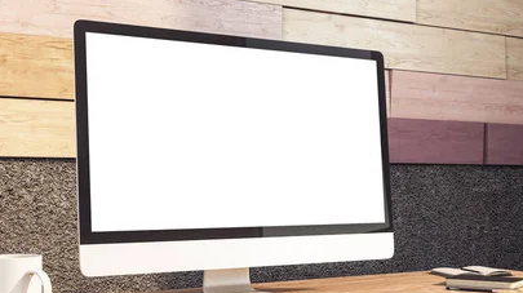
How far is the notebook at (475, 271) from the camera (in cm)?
186.8
